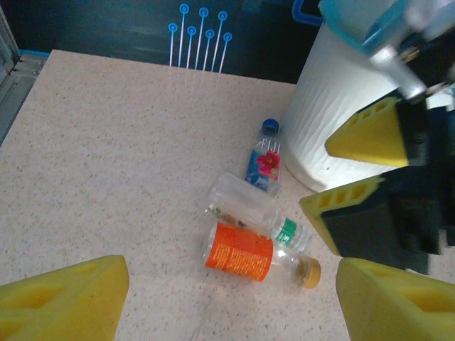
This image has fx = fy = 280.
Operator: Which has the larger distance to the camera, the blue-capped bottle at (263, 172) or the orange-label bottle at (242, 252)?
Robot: The blue-capped bottle.
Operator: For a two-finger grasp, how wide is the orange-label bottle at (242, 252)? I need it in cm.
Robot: 7.3 centimetres.
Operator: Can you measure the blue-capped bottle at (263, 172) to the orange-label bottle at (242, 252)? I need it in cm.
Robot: 13.2 centimetres.
